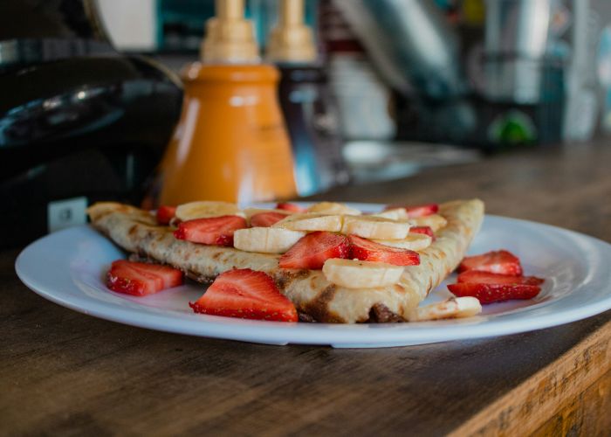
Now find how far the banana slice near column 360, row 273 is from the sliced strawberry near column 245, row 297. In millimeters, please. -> 44mm.
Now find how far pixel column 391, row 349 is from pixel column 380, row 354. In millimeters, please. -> 7mm.
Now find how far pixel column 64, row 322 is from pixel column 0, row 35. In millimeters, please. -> 176mm.
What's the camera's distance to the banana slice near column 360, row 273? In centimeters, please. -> 42.1cm.
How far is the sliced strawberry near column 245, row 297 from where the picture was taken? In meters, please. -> 0.427m.
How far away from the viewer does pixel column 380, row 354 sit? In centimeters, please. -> 42.5cm.
